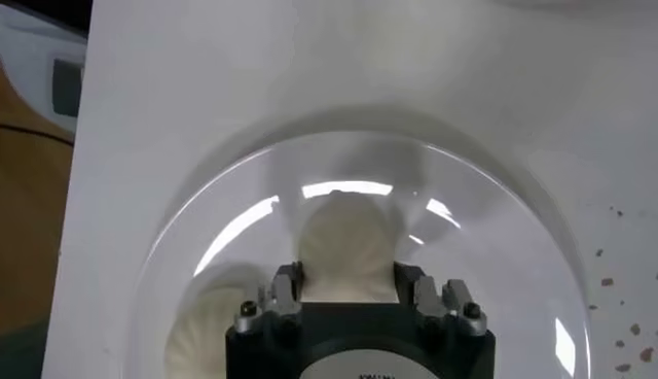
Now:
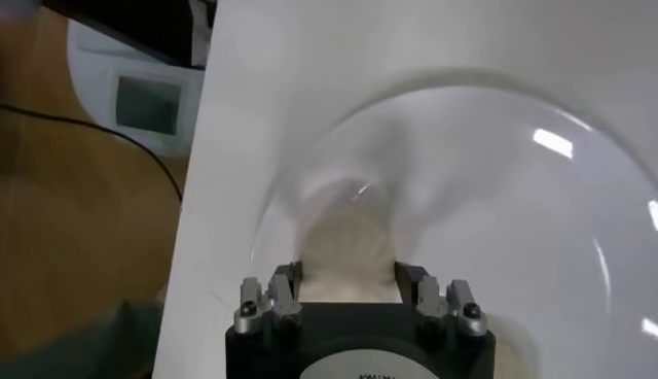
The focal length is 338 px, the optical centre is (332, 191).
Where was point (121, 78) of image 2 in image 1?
[57, 62]
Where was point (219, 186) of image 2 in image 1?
[104, 228]
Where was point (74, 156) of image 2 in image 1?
[17, 141]
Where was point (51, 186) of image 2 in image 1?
out of view
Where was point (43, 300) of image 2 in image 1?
out of view
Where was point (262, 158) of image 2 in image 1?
[150, 198]
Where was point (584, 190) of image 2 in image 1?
[491, 243]
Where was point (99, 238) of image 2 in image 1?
[50, 228]
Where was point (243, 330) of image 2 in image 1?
on the gripper
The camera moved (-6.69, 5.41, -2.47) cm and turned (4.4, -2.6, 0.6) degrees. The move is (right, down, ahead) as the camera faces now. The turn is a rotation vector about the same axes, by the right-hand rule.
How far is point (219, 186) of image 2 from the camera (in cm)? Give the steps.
Match in image 1: (104, 228)
Lens distortion: small
Without the rotation = (104, 228) rotated by (-4.4, 2.6, -0.6) degrees = (124, 255)
Parallax in x = 124 − 219 = -95 px
Pixels from centre = 124 − 332 = -208 px
Depth = (focal length × move right − pixels from centre × move ahead) / parallax = (338 × (-6.69) − (-208) × (-2.47)) / (-95) = (-2261.22 − 513.76) / (-95) = -2774.98 / (-95) = 29.2 cm
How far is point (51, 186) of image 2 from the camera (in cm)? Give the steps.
Match in image 1: out of view, so can't triangulate
Estimated depth ≈ 110.3 cm
